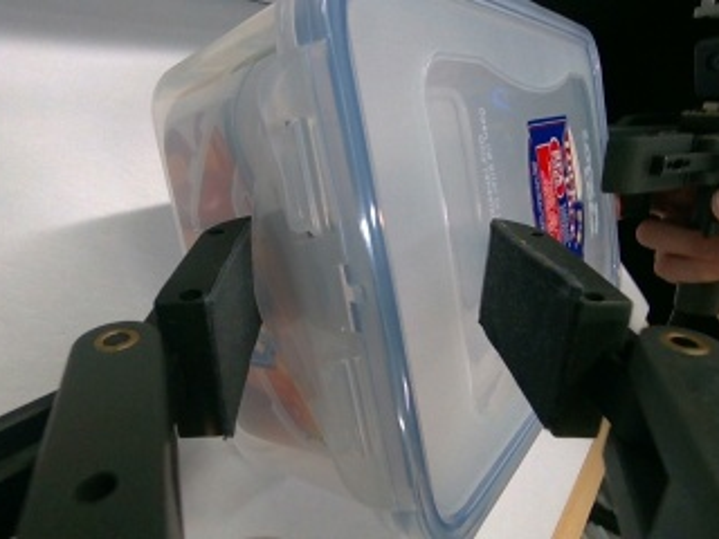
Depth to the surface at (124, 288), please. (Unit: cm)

About 14.3 centimetres.

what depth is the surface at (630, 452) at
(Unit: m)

About 0.068 metres from the camera.

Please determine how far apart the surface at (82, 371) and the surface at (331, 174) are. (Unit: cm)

4.8 centimetres

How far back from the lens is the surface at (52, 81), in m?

The surface at (52, 81) sits about 0.160 metres away.

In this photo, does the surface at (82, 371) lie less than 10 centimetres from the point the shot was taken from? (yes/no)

yes

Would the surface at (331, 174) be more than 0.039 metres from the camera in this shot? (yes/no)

yes

